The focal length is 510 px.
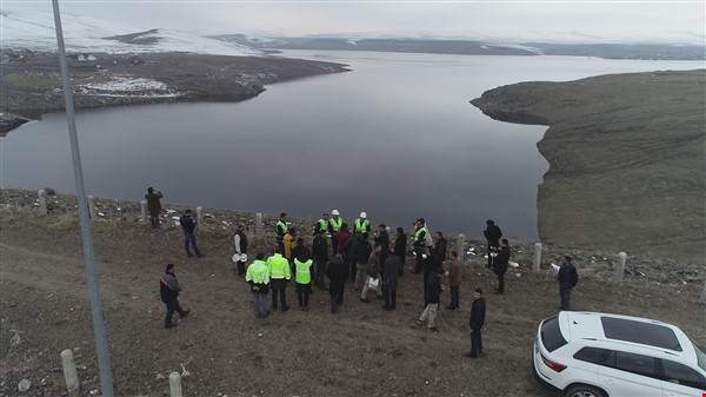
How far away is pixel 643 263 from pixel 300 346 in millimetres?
13135

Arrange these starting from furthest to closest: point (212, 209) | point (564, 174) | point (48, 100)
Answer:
point (48, 100) > point (564, 174) > point (212, 209)

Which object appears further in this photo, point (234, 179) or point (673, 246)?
point (234, 179)

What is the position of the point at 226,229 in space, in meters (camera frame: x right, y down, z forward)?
(-5.16, 1.25, 20.62)

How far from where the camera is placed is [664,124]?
3791 centimetres

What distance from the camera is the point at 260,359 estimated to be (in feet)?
36.3

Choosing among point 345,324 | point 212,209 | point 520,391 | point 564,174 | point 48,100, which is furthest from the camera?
point 48,100

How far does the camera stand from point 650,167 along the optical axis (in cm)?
3056

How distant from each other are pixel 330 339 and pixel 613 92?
57.3 m

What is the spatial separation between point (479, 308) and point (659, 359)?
332 centimetres

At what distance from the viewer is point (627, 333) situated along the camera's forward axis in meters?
9.48

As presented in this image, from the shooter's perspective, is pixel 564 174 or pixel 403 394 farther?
pixel 564 174

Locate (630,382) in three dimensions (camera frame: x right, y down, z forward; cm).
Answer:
(483, 320, 882)

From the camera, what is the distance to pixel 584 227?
2420 centimetres

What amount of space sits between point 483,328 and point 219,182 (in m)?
25.8

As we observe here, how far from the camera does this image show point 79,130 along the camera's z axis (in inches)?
2060

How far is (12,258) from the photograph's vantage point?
16.2 meters

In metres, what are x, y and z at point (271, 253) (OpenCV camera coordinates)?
(-2.76, 1.86, 17.05)

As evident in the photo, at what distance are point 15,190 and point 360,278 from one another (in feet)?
72.7

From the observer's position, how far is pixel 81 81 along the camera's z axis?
78.2 m

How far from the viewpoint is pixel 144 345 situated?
38.2ft

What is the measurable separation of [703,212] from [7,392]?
1039 inches

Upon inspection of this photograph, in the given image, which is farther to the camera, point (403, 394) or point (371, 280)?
point (371, 280)
